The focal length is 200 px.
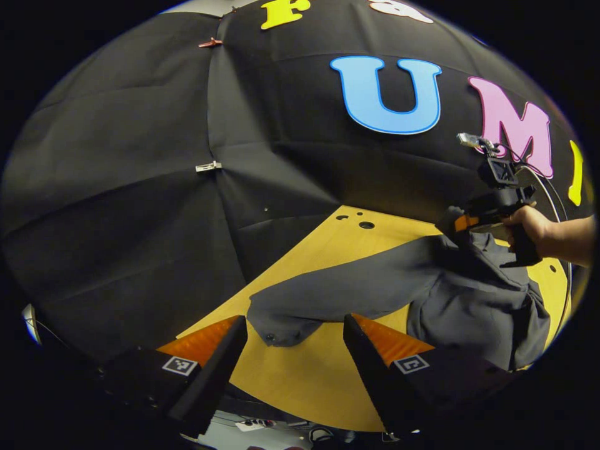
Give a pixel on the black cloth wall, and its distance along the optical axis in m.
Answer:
(144, 187), 0.446 m

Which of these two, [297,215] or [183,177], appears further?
[297,215]

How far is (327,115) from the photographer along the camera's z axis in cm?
54.7

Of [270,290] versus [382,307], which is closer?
[382,307]

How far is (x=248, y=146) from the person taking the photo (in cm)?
66.3

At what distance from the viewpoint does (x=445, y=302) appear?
0.980ft

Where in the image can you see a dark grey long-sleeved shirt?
(469, 307)

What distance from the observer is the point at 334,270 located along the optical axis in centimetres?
42.9

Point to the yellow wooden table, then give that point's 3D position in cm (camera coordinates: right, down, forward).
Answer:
[300,381], at (0.4, 25.3, 20.2)

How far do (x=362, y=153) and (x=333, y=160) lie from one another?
0.11 m

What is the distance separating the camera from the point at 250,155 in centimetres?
67.0

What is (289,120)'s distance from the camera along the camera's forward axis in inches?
24.13

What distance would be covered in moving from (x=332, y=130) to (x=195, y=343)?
66.9cm

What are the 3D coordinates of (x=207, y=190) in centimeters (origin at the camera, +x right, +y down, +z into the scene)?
(-31.1, -13.3, 61.9)

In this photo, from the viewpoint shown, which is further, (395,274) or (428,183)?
(428,183)

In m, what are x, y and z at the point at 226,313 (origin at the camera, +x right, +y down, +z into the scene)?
(-0.144, 0.198, 0.340)

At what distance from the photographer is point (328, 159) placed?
0.65 metres

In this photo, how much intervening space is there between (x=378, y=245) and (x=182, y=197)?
61.0 cm

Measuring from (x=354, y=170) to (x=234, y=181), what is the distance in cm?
41.7

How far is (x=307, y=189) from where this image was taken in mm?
736
